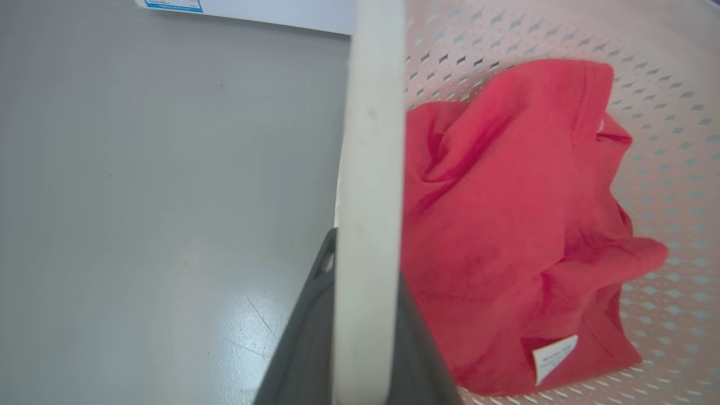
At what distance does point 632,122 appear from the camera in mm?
190

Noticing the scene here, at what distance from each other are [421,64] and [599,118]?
115 millimetres

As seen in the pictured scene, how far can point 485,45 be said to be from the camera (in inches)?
5.96

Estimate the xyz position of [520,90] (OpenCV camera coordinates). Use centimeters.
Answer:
(9.6, -6.2, 16.0)

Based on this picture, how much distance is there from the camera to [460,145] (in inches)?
6.40

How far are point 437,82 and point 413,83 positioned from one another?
0.017 meters

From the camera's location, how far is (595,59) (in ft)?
0.511

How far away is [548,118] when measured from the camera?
6.04 inches

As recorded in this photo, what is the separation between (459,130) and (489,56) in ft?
0.151

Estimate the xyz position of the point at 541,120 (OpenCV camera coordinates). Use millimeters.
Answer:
(104, -42, 152)

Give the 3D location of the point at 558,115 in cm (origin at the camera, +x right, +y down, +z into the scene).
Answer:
(11.7, -4.7, 15.7)

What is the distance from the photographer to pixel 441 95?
185 millimetres

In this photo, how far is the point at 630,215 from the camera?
0.666ft

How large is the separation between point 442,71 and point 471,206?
0.282 feet

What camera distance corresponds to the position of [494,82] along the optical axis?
16.4cm

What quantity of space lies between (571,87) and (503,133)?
0.053m

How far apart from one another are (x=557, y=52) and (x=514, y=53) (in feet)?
0.082

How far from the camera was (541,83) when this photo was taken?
0.515 feet
